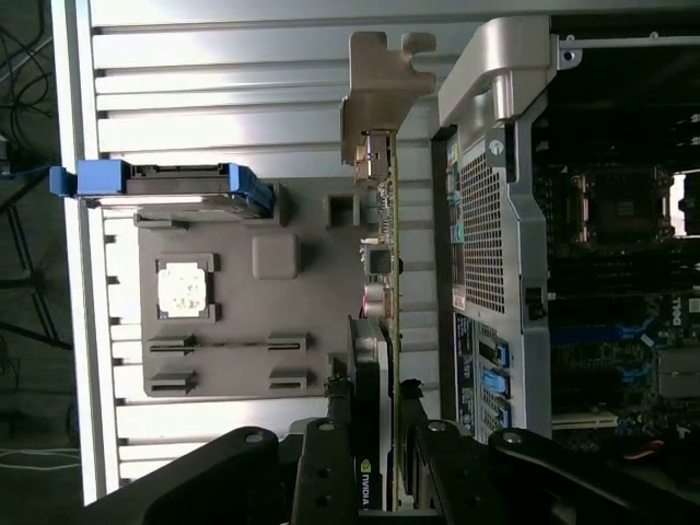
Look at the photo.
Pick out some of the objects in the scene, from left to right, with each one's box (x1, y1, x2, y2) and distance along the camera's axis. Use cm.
1. silver computer case: [439, 16, 556, 441]; 26.2 cm
2. computer motherboard: [533, 108, 700, 451]; 40.0 cm

